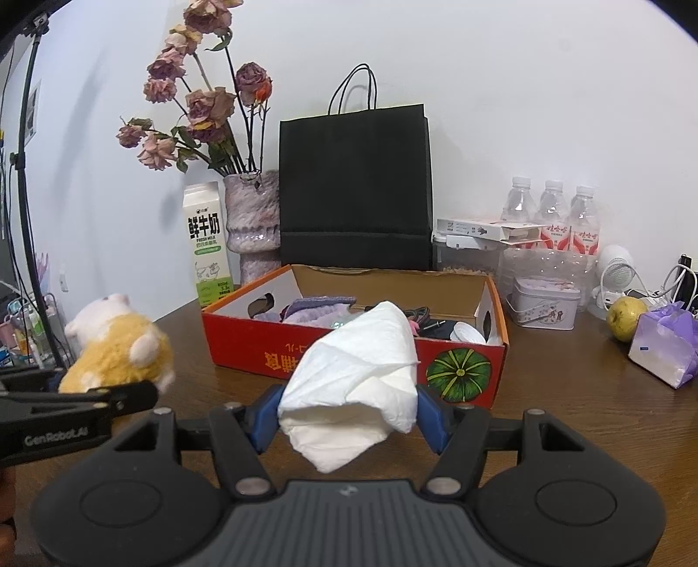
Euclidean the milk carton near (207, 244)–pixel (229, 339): 11.2 inches
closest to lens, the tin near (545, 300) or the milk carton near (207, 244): the tin
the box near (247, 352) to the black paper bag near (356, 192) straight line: 11.5 inches
